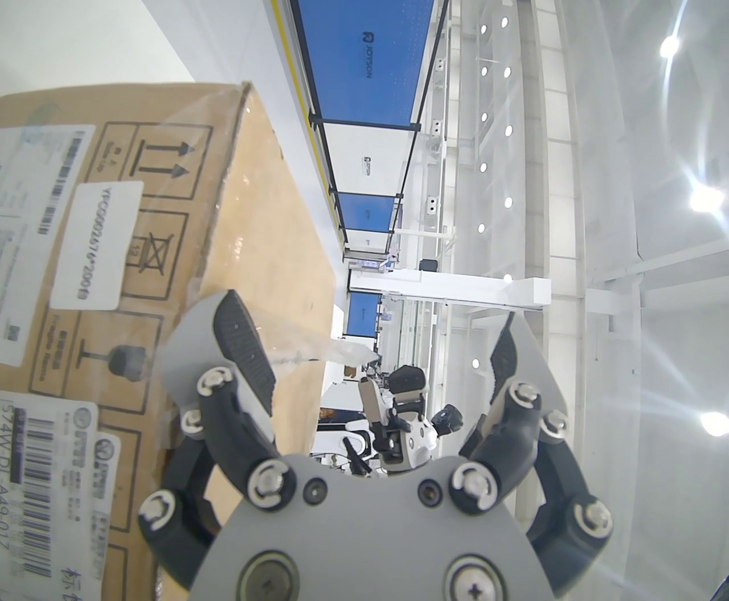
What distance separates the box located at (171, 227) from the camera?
approx. 9.6 centimetres
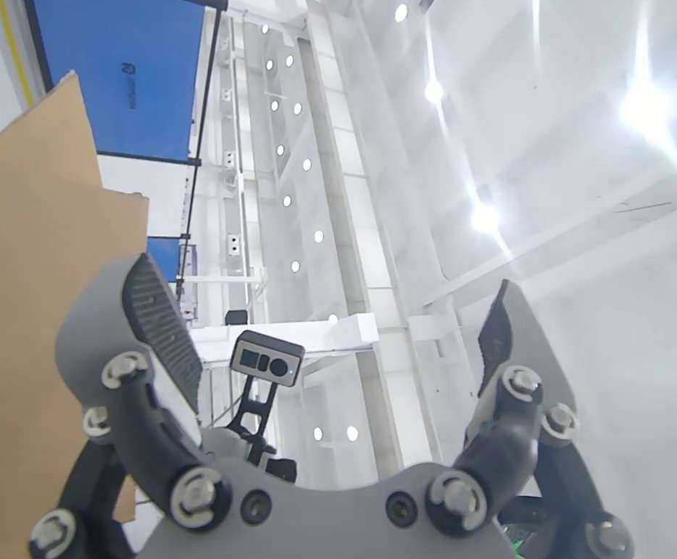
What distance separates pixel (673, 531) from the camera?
approx. 305.6 centimetres
